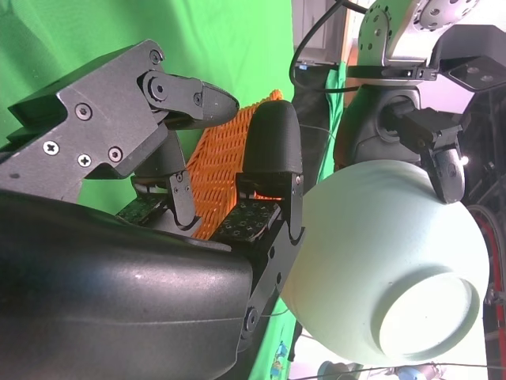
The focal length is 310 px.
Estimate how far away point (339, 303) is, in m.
0.228
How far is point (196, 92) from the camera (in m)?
0.127
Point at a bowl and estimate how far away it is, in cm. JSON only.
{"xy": [387, 270], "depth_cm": 21.2}
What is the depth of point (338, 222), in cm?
23.8
